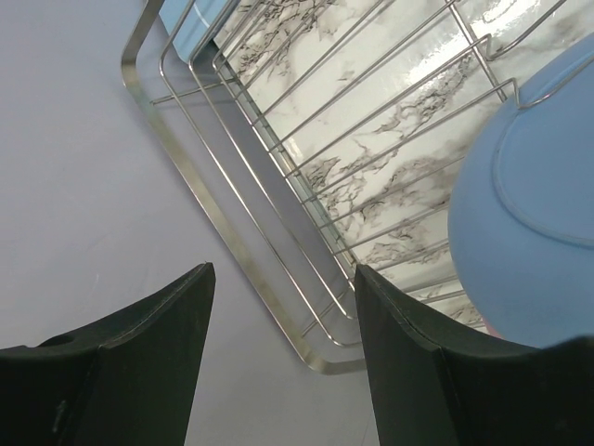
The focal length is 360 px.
- how far away is the spot at (298,21) from the spot at (572,171)
In inches, please. Roughly is fine. Digits only.
= 9
- Is the spot at (6,255) or is the spot at (298,21) the farther one from the camera?
= spot at (298,21)
- How far from the camera would you say the spot at (435,187) is? In inches, please. Roughly is fine. Digits only.
= 11
- Which object has the greater depth, the spot at (541,288) or the spot at (53,269)?
= spot at (53,269)
- How far back from the lens is the spot at (572,171)? In inches, please. Roughly is fine. Digits only.
= 6
